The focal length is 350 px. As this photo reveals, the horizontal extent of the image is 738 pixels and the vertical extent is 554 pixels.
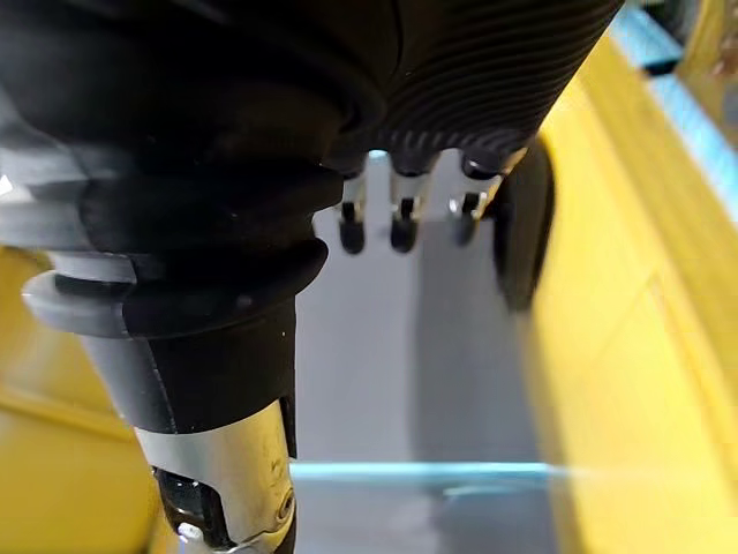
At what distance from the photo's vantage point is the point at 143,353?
0.061 meters

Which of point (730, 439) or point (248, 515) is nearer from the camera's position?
point (248, 515)

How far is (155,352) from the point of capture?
6.1 cm

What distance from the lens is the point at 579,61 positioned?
7.3 centimetres

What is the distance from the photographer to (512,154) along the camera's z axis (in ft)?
0.334

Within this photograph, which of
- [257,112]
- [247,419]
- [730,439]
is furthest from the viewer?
[730,439]

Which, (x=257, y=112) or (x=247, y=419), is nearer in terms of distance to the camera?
(x=257, y=112)

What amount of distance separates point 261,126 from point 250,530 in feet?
0.308

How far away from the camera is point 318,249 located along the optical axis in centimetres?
7.1

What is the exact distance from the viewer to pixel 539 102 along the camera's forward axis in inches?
3.19

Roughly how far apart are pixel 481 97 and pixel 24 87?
78mm

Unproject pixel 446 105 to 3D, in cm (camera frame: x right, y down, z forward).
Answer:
(2.0, -4.1, 7.8)

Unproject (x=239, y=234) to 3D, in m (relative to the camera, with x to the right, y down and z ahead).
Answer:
(-0.018, -0.009, 0.053)

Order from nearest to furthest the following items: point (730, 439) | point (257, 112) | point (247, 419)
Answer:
point (257, 112), point (247, 419), point (730, 439)

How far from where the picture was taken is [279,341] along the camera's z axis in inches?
2.81

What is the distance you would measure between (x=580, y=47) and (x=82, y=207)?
9.2 cm

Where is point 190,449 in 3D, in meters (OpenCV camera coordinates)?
(-0.035, 0.033, 0.073)

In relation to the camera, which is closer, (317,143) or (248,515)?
(317,143)

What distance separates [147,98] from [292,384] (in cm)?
6.2

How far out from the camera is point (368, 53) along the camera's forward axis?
5.4 centimetres

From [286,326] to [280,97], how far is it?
0.137 feet

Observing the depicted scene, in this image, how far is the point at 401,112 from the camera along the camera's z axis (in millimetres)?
78
